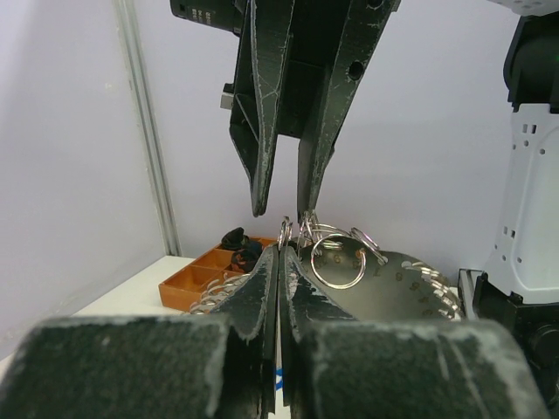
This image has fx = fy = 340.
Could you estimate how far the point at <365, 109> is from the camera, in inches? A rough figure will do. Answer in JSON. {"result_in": 27}
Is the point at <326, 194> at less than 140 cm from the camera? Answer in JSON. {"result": true}
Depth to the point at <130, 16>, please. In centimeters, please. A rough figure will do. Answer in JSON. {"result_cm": 78}
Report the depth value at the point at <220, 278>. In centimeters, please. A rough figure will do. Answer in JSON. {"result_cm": 70}
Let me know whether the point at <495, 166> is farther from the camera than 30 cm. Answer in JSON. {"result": true}
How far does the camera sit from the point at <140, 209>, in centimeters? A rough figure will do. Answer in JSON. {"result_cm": 87}
